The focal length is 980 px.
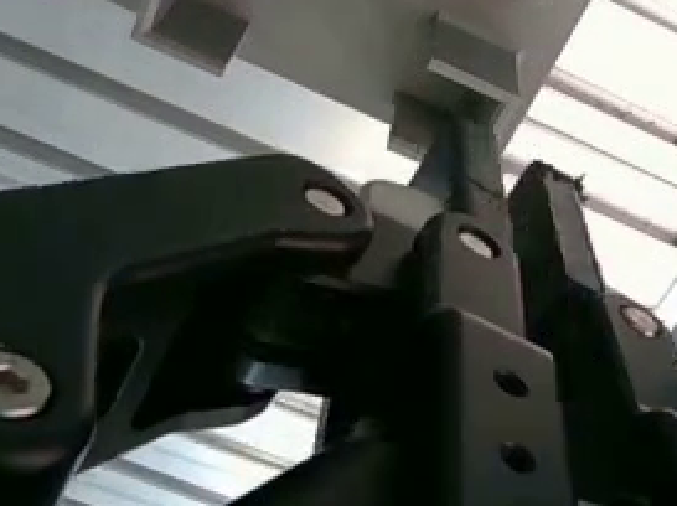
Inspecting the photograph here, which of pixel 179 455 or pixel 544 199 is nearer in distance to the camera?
pixel 544 199

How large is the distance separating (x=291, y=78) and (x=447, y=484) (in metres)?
0.311

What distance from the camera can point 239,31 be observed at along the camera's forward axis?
0.356m

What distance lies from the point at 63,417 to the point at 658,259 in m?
0.367

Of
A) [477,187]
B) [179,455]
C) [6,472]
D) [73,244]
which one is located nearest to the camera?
[6,472]

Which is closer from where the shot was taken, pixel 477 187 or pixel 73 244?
pixel 73 244

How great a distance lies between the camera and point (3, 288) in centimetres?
8.1

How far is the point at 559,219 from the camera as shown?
0.468ft

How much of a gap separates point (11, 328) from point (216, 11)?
297mm

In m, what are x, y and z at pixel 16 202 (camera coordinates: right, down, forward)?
(-0.029, -0.005, 0.091)

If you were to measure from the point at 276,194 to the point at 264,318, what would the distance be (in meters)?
0.014

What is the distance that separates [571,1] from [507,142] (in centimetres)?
6.1

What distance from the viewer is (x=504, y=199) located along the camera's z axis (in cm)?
14.5

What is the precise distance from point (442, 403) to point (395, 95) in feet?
0.969

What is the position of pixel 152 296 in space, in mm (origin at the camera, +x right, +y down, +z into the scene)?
(-17, 4, 93)

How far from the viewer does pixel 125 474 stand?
1.672 feet

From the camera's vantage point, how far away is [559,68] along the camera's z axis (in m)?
0.362

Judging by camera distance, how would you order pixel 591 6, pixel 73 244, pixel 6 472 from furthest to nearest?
1. pixel 591 6
2. pixel 73 244
3. pixel 6 472

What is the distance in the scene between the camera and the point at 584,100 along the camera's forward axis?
37.1 cm

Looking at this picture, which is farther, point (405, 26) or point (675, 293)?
point (675, 293)

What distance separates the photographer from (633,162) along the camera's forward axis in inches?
15.06

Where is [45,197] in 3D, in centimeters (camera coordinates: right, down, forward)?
(-2.7, -0.5, 9.3)

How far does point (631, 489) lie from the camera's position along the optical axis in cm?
9.7
